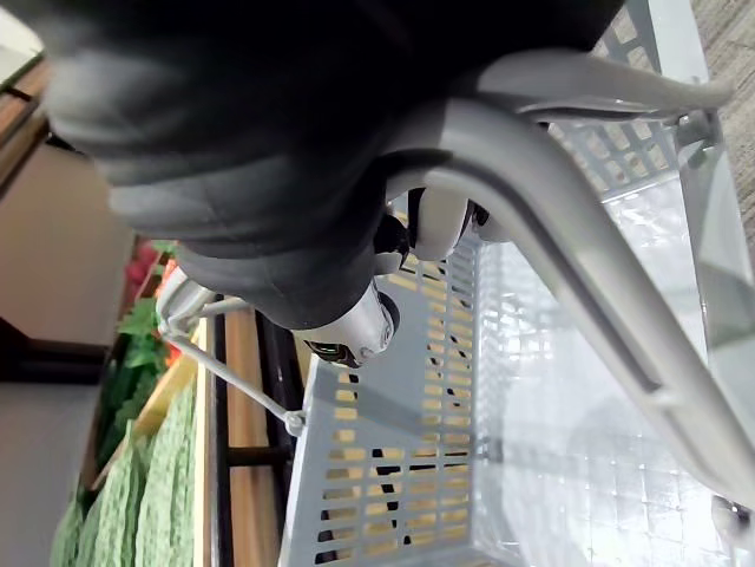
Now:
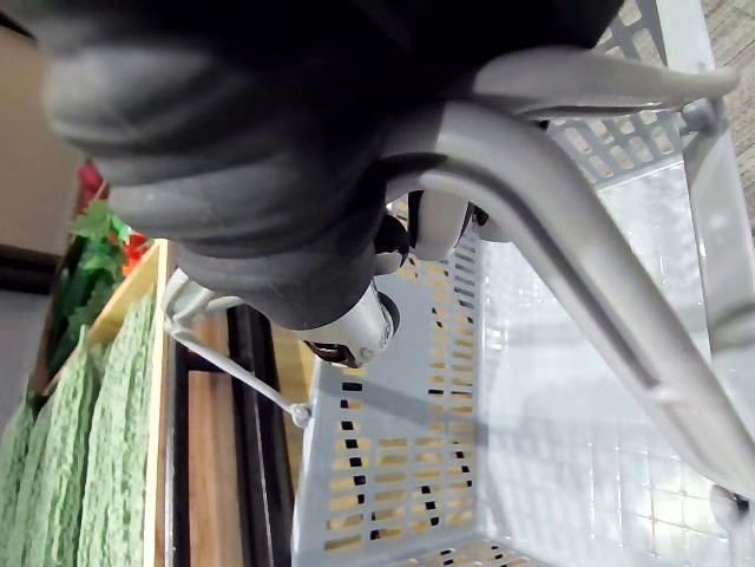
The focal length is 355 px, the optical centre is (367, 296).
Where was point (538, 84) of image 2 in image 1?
on the gripper
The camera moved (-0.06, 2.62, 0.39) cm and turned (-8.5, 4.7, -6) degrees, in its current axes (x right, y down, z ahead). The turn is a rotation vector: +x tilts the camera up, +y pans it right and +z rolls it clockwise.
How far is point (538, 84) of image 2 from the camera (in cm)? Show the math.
Same point in image 1: it moves with the camera, so can't triangulate
Estimated depth ≈ 6.2 cm
